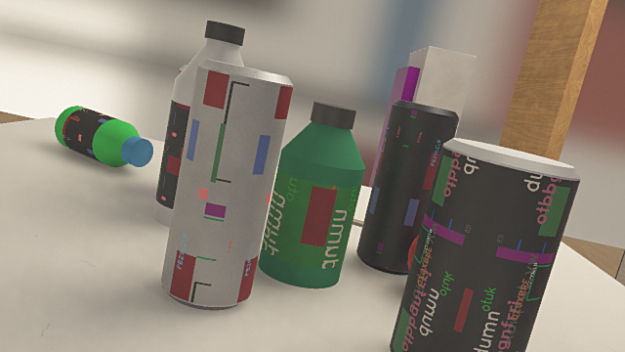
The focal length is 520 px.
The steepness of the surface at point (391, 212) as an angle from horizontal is 90°.
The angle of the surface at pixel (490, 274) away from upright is 0°.
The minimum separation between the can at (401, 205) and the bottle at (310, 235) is 3.5 cm.
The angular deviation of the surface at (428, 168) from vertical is 0°.
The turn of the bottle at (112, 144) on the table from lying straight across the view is 33°.
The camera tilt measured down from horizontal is 11°.
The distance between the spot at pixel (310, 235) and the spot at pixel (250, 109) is 10.9 cm.
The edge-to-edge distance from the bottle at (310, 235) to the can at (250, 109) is 2.9 cm.
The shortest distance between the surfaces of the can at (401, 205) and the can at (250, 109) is 12.3 cm.
